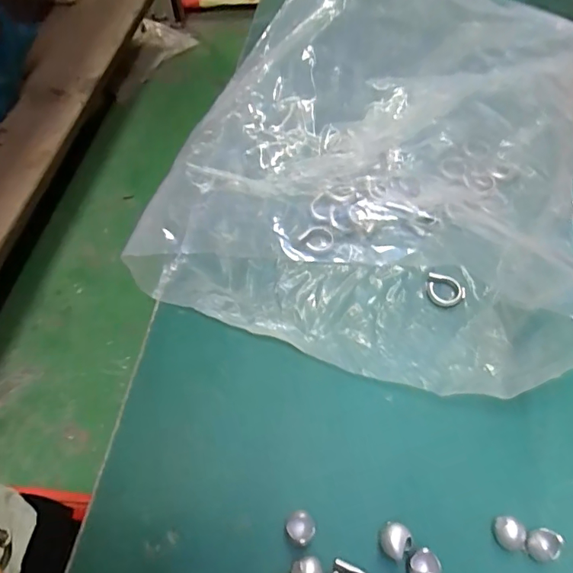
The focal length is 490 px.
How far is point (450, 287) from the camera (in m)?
0.33
